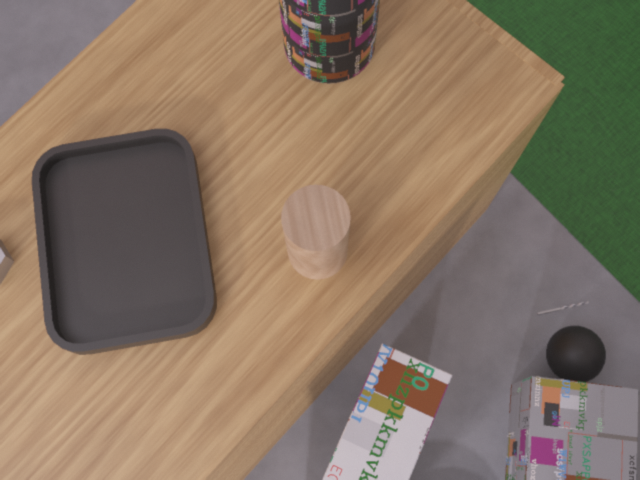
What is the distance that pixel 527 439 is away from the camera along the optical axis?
29.15 inches

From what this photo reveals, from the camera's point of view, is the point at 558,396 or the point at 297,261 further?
the point at 558,396

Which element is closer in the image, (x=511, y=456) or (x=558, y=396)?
(x=558, y=396)

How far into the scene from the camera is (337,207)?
49.0 cm

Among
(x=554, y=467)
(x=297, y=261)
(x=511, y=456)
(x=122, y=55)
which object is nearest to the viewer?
(x=297, y=261)

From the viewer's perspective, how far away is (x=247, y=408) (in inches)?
21.15

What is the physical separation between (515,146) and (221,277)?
244mm

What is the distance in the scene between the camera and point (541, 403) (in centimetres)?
74.4

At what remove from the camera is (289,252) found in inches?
20.73

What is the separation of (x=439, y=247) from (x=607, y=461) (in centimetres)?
23.9

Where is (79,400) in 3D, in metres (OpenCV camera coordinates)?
(-0.156, 0.104, 0.540)

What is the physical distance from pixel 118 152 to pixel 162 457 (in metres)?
0.210

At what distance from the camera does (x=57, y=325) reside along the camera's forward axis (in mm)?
546

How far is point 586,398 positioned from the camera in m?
0.744

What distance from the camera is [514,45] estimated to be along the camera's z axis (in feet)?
1.971

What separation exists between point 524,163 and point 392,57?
4.075 feet

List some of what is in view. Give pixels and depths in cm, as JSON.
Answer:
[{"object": "tray", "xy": [122, 242], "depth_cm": 56.4}, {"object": "cylinder", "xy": [316, 231], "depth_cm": 48.6}]

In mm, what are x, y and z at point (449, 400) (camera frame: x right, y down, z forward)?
(130, 161, 836)
